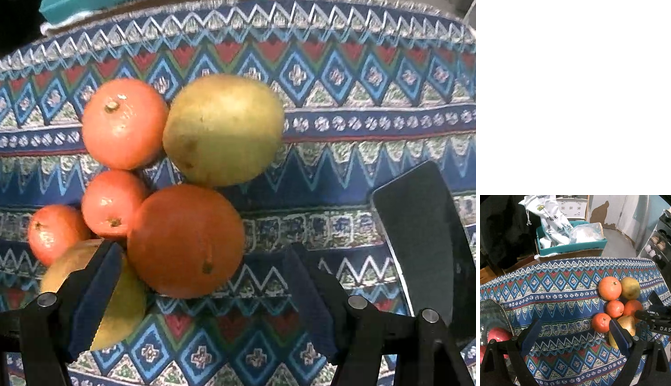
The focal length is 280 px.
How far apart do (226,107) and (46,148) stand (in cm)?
17.0

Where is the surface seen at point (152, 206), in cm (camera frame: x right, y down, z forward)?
(-4.3, 0.7, 13.6)

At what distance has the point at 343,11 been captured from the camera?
191 millimetres

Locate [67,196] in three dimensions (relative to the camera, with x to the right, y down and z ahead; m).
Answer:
(-0.136, 0.004, 0.190)

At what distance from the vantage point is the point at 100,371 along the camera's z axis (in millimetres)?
156

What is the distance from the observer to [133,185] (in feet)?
0.52

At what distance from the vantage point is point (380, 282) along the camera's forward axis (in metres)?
0.17

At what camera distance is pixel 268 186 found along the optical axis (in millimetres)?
194

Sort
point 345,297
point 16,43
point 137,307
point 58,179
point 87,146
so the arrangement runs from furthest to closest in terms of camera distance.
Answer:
1. point 16,43
2. point 58,179
3. point 87,146
4. point 137,307
5. point 345,297

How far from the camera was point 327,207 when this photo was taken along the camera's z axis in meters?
0.19

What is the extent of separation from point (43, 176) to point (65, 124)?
50 mm

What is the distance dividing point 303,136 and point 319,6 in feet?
0.39

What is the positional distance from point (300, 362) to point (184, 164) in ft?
0.49

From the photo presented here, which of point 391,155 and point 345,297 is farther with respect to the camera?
point 391,155

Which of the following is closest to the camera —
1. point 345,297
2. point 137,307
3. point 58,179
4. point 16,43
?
point 345,297

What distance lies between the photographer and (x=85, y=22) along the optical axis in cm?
30.6

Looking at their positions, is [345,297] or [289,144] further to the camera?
[289,144]

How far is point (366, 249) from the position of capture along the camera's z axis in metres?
0.18

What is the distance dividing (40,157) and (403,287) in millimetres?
308

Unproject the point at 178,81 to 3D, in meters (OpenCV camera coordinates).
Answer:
(-0.046, -0.090, 0.205)

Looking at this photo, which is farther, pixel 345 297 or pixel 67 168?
pixel 67 168

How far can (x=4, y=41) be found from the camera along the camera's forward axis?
0.46 metres

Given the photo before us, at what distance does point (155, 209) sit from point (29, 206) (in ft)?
0.47
